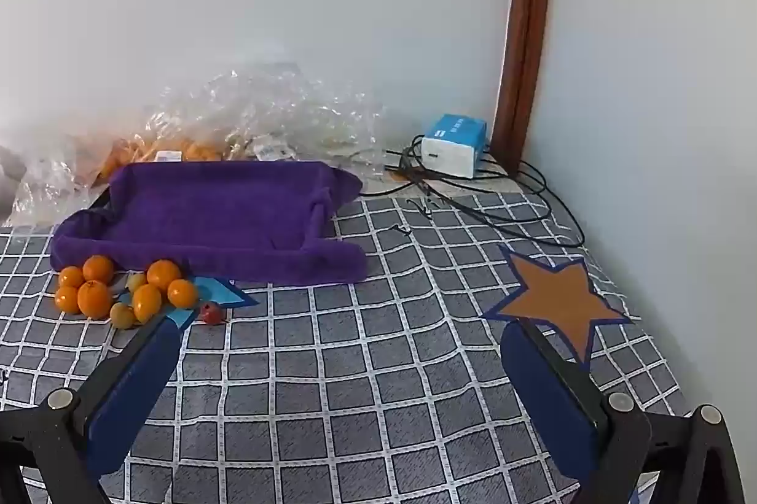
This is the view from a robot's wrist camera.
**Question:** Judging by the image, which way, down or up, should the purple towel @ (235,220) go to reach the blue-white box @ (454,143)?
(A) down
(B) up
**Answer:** (B)

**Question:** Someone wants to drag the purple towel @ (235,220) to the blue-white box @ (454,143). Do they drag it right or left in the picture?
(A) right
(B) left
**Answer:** (A)

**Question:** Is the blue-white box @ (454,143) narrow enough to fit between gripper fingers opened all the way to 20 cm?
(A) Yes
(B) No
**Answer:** (A)

